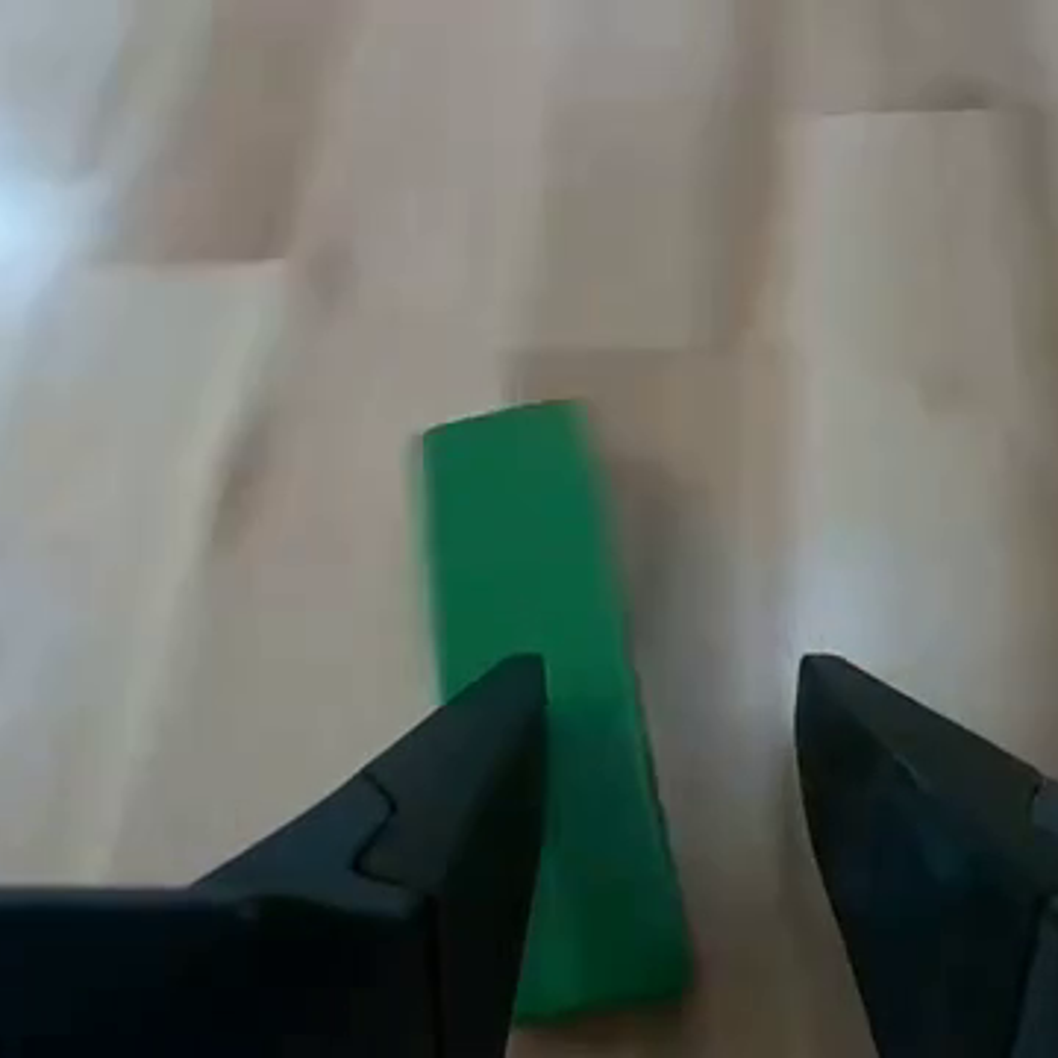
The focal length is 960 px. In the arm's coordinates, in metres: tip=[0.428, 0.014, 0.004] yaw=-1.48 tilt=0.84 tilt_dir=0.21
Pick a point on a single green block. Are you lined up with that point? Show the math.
Single green block: at (533, 630)
Spot straight below the gripper: (689, 737)
Error right in the picture ≈ -0.018 m
Error up in the picture ≈ 0.011 m
Picture right, in the arm's axes = (cos(yaw), sin(yaw)) = (cos(-1.48), sin(-1.48)) = (0.091, -0.996)
Picture up, in the arm's axes = (-sin(yaw), cos(yaw)) = (0.996, 0.091)
Move = error right × picture right + error up × picture up = -0.018 × (0.091, -0.996) + 0.011 × (0.996, 0.091) = (0.009, 0.019) m
Target = tip + move = (0.428, 0.014) + (0.009, 0.019) = (0.437, 0.033) m
Length of the move = √(0.009² + 0.019²) = 0.021 m
Lined up (within 0.02 m)? 0.021 ≥ 0.02, so no
